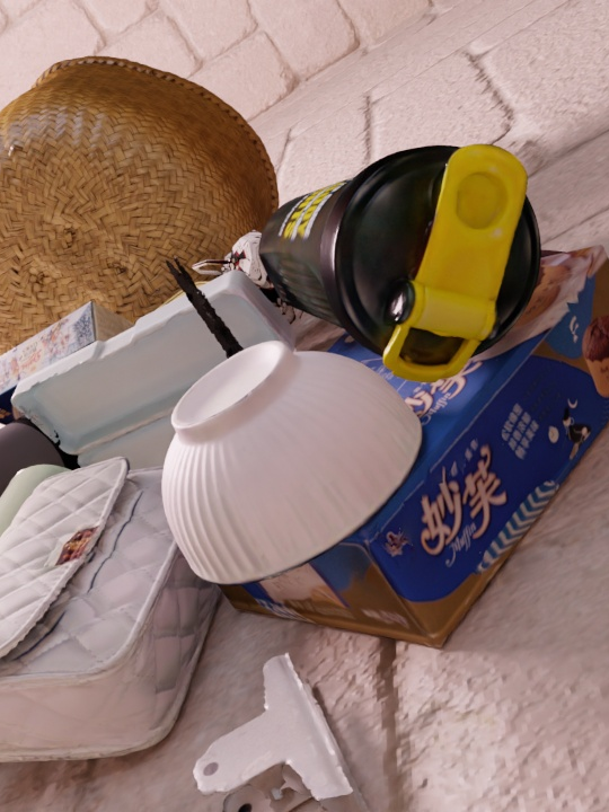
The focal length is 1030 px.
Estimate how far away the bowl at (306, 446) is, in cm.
44.3
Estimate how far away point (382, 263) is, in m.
0.472
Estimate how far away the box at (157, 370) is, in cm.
67.7
